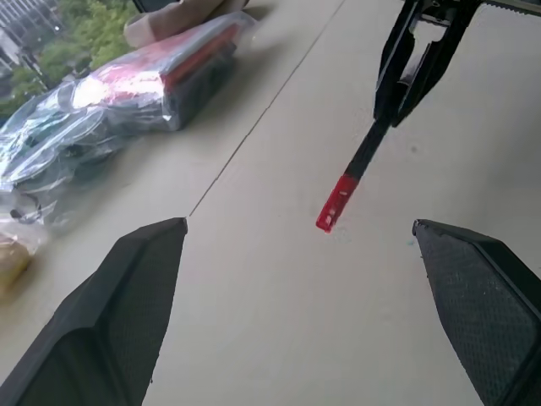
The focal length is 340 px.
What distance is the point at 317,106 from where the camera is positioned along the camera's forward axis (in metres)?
0.335

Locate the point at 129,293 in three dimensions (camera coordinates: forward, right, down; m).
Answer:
(0.065, -0.028, 0.018)

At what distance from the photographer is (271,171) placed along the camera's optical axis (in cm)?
29.9

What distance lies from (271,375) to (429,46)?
200mm

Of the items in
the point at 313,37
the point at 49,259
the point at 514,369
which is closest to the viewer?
the point at 514,369

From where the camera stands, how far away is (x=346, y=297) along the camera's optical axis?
0.657 ft

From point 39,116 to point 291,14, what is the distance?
378 mm

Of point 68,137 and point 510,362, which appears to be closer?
point 510,362

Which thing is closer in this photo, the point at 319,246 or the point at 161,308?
the point at 161,308

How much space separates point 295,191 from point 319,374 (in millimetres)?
140

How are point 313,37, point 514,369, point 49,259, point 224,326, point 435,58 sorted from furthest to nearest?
point 313,37 > point 49,259 > point 224,326 > point 435,58 > point 514,369

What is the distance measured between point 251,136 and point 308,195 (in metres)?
0.112

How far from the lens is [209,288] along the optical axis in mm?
242

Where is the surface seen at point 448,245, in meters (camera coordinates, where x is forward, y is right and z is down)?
(0.083, 0.045, 0.010)

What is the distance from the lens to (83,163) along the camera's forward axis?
1.323ft

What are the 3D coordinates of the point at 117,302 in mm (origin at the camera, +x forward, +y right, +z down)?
(61, -28, 18)

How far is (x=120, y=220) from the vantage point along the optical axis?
339 mm

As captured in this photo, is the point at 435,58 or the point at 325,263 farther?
the point at 325,263

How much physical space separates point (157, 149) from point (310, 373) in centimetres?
30.8

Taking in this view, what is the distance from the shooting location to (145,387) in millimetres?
72

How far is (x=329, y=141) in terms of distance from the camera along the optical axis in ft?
0.972

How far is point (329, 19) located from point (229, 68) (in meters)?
0.151

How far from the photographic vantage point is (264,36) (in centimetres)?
48.6
